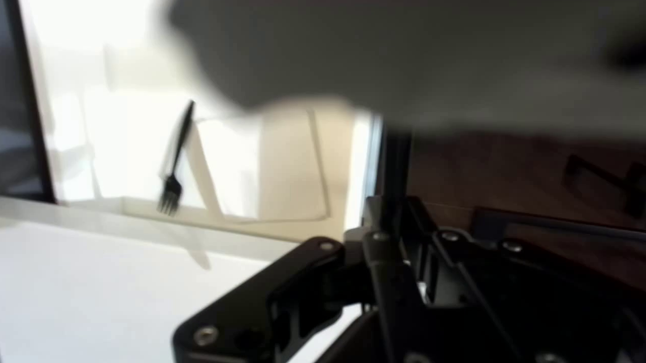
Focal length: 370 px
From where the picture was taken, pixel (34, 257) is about 35.5 cm away.
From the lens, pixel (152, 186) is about 45.8 cm away.
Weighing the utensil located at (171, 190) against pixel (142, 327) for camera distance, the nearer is pixel (142, 327).
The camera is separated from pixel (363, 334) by 8.6 cm.
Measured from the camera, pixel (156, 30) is 40.3 cm away.
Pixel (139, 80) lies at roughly 42.2 cm from the camera.
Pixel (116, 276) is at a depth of 34.1 cm.
